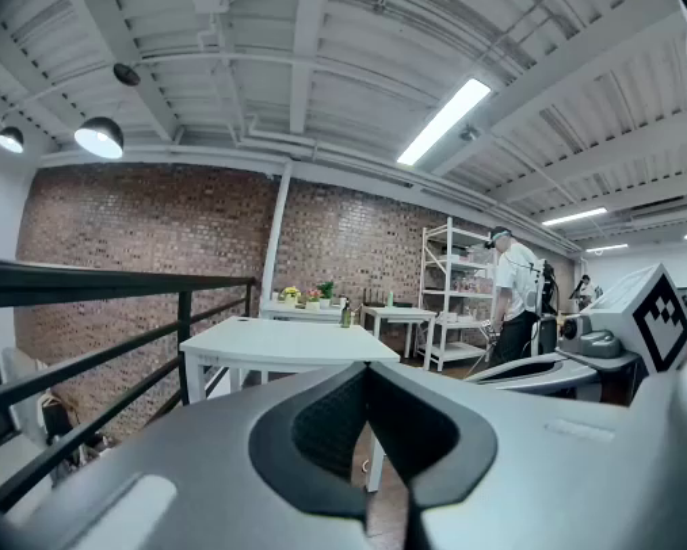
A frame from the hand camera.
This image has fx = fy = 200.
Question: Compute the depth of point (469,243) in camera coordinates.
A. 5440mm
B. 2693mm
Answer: B.

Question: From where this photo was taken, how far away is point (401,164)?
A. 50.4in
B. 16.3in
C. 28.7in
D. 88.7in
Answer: D.

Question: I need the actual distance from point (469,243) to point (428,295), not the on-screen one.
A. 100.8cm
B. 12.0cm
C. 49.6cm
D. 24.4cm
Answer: A.

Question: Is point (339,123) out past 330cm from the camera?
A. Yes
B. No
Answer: B.

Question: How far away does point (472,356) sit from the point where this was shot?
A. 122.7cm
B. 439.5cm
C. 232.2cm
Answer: C.

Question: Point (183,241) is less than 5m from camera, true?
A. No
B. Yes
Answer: B.

